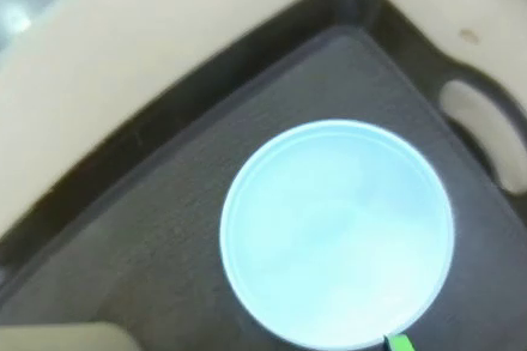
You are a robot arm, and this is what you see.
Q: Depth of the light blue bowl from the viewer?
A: 21.0 cm.
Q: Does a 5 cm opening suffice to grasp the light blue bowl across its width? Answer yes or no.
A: No.
